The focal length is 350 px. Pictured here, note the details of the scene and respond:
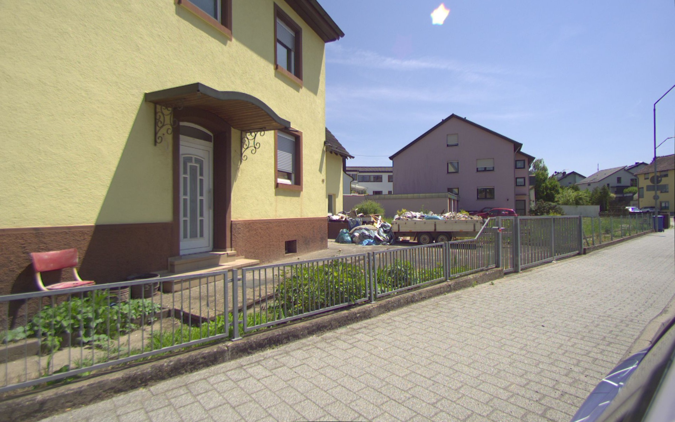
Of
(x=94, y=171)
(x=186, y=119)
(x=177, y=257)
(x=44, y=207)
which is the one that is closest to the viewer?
(x=44, y=207)

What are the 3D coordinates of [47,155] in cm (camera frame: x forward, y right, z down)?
(415, -339, -59)

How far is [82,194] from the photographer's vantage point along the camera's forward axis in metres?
4.50

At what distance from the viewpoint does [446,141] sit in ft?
125

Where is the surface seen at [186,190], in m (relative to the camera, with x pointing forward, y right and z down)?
(6.41, -2.68, -0.29)

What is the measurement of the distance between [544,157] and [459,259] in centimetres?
7419

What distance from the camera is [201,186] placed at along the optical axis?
671 cm

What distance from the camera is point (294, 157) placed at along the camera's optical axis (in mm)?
9558

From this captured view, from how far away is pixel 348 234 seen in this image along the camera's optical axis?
15.2m

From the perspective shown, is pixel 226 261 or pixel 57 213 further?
pixel 226 261

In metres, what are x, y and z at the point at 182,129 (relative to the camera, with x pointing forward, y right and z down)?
(6.33, -2.73, -1.35)

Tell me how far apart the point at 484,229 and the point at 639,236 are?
16.5 metres

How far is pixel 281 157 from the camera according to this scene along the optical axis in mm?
9003

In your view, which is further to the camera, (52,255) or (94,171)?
(94,171)

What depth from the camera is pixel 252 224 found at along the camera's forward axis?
24.7ft

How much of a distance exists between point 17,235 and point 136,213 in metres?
1.49

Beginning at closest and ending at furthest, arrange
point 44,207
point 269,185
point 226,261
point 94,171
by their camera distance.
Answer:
point 44,207 < point 94,171 < point 226,261 < point 269,185

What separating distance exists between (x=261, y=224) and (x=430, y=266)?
4237 mm

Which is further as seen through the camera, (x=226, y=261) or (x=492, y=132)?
(x=492, y=132)

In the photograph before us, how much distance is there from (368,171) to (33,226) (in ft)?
224

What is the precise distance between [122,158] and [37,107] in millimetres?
1106

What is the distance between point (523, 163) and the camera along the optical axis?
1623 inches

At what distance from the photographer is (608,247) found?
12974 millimetres
